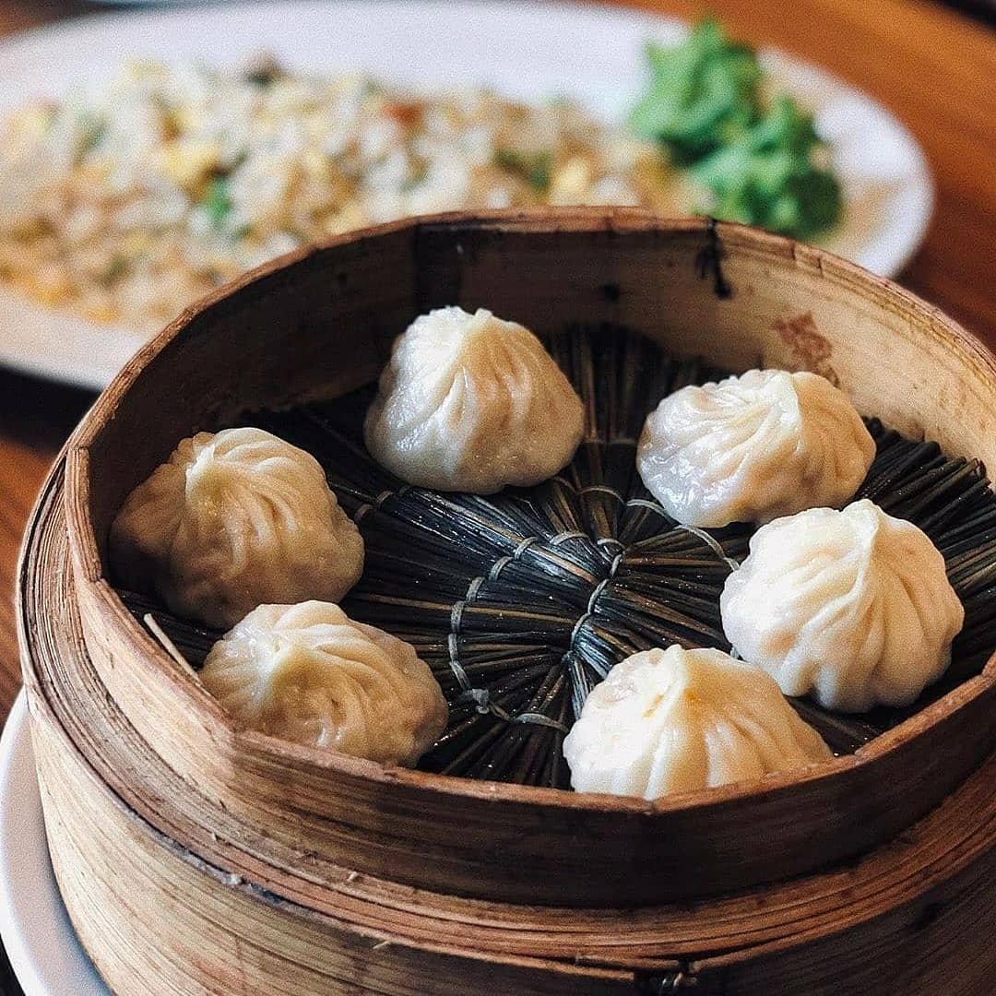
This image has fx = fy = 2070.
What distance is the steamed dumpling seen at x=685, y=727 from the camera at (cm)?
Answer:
36.5 centimetres
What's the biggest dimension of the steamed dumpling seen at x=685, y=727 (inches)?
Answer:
1.7 inches
